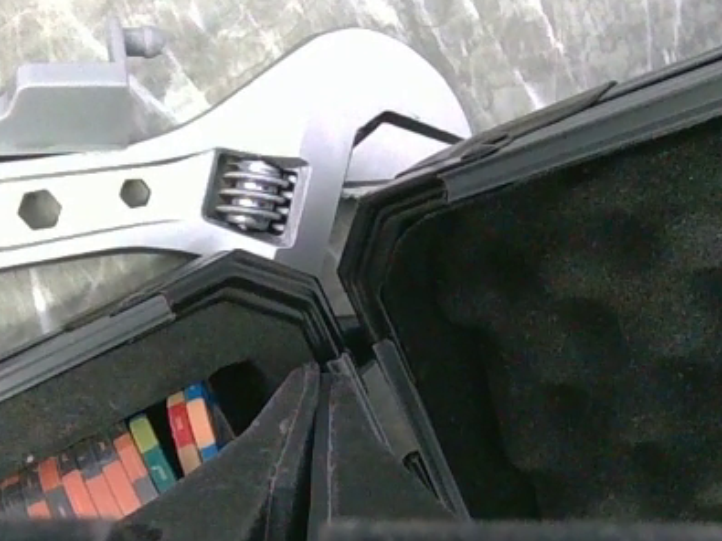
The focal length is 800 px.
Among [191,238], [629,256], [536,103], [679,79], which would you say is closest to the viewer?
[679,79]

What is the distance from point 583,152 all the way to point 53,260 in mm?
117

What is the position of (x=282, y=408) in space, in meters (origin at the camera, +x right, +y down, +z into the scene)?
(-0.012, 0.021, 0.119)

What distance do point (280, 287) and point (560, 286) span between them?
52 mm

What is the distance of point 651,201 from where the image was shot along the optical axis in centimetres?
13.6

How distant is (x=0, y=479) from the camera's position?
13.4 cm

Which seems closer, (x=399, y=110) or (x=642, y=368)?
(x=642, y=368)

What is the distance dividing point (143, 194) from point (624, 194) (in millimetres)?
107

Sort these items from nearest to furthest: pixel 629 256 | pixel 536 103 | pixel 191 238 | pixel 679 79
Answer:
pixel 679 79, pixel 629 256, pixel 191 238, pixel 536 103

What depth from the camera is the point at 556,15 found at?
227 mm

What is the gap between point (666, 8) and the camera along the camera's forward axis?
23.9 centimetres

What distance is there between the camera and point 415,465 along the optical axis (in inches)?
6.02

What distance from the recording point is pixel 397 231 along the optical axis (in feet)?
0.46

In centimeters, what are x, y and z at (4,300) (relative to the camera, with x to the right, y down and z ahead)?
(-8.2, 0.7, 18.0)

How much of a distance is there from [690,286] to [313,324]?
0.223 feet

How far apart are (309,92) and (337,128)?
11 millimetres

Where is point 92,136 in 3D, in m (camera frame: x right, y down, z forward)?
(-0.056, -0.028, 0.166)

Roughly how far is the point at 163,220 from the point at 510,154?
0.09m

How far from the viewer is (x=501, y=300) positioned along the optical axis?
15.6 cm

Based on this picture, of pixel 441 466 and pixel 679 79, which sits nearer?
pixel 679 79

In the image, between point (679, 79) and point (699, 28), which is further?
point (699, 28)

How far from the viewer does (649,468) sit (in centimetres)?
15.5

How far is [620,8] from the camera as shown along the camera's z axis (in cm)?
23.4
